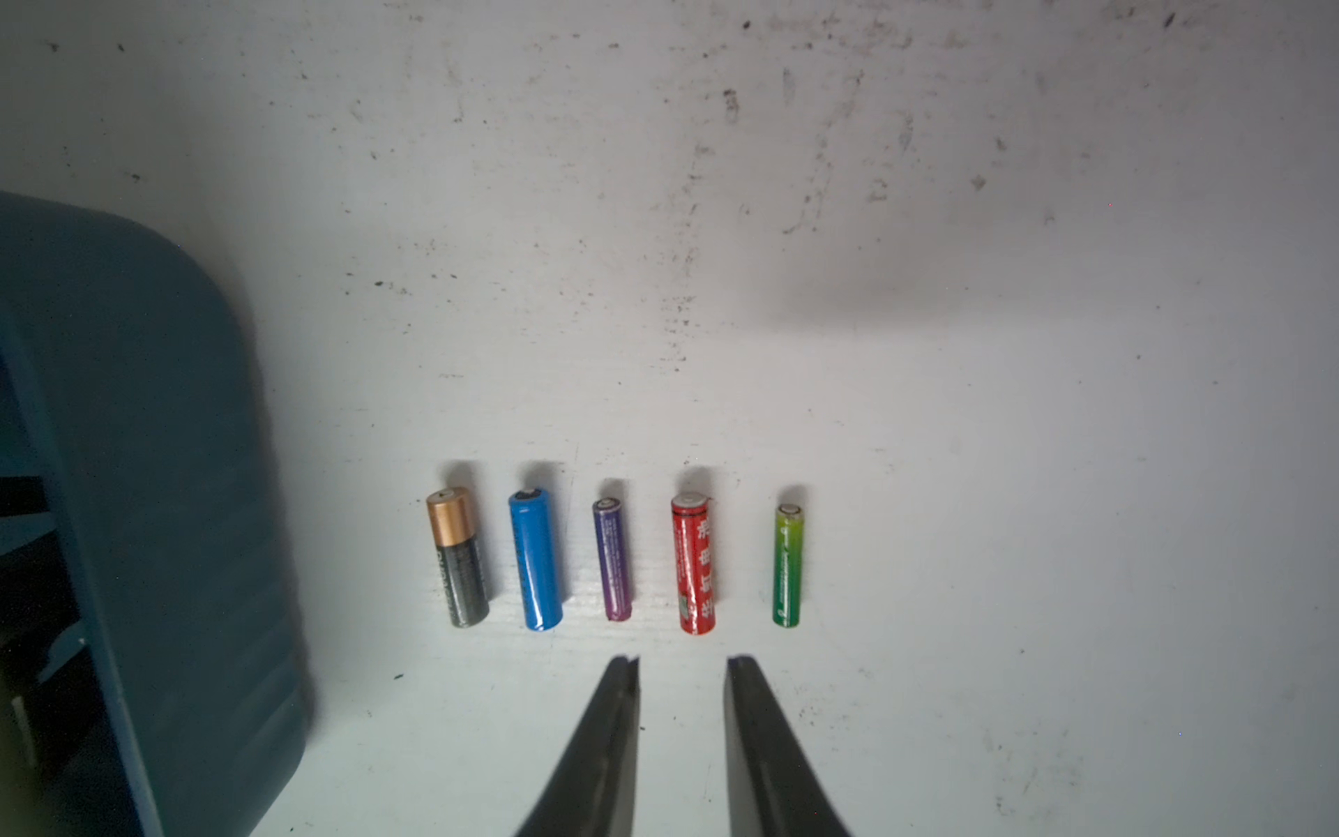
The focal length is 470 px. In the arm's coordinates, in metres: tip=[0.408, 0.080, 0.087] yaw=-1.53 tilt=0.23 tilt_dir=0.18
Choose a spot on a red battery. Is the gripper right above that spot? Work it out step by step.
Red battery: pixel (690, 503)
Where the gripper would land: (678, 525)
Offset right in the picture ≈ 0.004 m
Offset up in the picture ≈ 0.007 m
Picture right, in the arm's axes = (cos(yaw), sin(yaw)) = (cos(-1.53), sin(-1.53)) = (0.041, -0.999)
Picture up, in the arm's axes = (-sin(yaw), cos(yaw)) = (0.999, 0.041)
Move = offset right * picture right + offset up * picture up = 0.004 * (0.041, -0.999) + 0.007 * (0.999, 0.041) = (0.007, -0.004) m
Target = tip + move = (0.408, 0.080) + (0.007, -0.004) = (0.415, 0.076) m
Distance to move = sqrt(0.007^2 + (-0.004)^2) = 0.008 m
Lined up (within 0.02 m)? 0.008 < 0.02, so yes
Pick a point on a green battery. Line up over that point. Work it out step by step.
Green battery: pixel (788, 513)
Where the gripper would land: (678, 525)
Offset right in the picture ≈ 0.039 m
Offset up in the picture ≈ 0.003 m
Picture right, in the arm's axes = (cos(yaw), sin(yaw)) = (cos(-1.53), sin(-1.53)) = (0.041, -0.999)
Picture up, in the arm's axes = (-sin(yaw), cos(yaw)) = (0.999, 0.041)
Move = offset right * picture right + offset up * picture up = 0.039 * (0.041, -0.999) + 0.003 * (0.999, 0.041) = (0.005, -0.039) m
Target = tip + move = (0.408, 0.080) + (0.005, -0.039) = (0.413, 0.041) m
Distance to move = sqrt(0.005^2 + (-0.039)^2) = 0.039 m
Lined up before the move (within 0.02 m)? 0.039 >= 0.02, so no
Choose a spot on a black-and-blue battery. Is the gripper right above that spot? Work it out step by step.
Black-and-blue battery: pixel (532, 518)
Where the gripper would land: (678, 525)
Offset right in the picture ≈ -0.051 m
Offset up in the picture ≈ 0.002 m
Picture right, in the arm's axes = (cos(yaw), sin(yaw)) = (cos(-1.53), sin(-1.53)) = (0.041, -0.999)
Picture up, in the arm's axes = (-sin(yaw), cos(yaw)) = (0.999, 0.041)
Move = offset right * picture right + offset up * picture up = -0.051 * (0.041, -0.999) + 0.002 * (0.999, 0.041) = (0.000, 0.051) m
Target = tip + move = (0.408, 0.080) + (0.000, 0.051) = (0.408, 0.131) m
Distance to move = sqrt(0.000^2 + 0.051^2) = 0.051 m
Lined up (within 0.02 m)? 0.051 >= 0.02, so no
